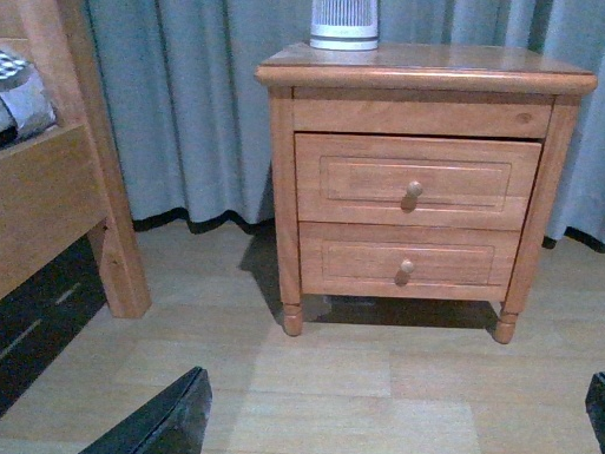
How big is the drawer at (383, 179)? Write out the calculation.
Actual size ≈ 35.6 cm
Edges: (298, 176), (531, 186)
Size in pixels = √((531 − 298)² + (186 − 176)²) = 233 px
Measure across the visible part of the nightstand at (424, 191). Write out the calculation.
Actual size ≈ 43.0 cm
Edges: (273, 187), (554, 196)
Size in pixels = √((554 − 273)² + (196 − 187)²) = 281 px
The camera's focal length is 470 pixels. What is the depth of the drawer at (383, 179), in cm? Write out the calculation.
Distance from the camera = focal length × actual size / size in pixels = 470 × 35.6 / 233 = 71.8 cm
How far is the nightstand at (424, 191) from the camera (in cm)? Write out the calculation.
Distance from the camera = focal length × actual size / size in pixels = 470 × 43.0 / 281 = 71.9 cm
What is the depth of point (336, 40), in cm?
75.9
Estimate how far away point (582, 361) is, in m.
0.871
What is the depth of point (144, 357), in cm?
84.2
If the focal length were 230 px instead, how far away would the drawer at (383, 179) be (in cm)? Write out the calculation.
Distance from the camera = focal length × actual size / size in pixels = 230 × 35.6 / 233 = 35.1 cm
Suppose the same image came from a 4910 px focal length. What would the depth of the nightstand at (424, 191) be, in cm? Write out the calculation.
Distance from the camera = focal length × actual size / size in pixels = 4910 × 43.0 / 281 = 751.4 cm
